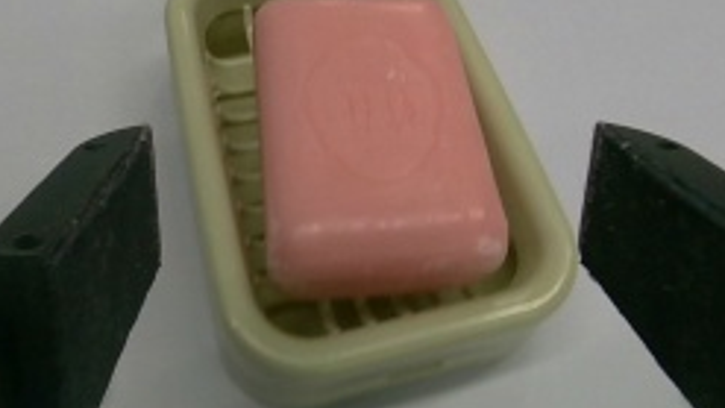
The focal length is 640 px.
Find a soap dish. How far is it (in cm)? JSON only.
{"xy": [312, 353], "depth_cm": 13.3}
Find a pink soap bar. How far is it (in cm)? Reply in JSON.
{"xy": [383, 204], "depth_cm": 13.7}
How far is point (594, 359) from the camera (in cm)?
16.6
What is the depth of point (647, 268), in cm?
8.5
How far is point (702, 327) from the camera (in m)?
0.076
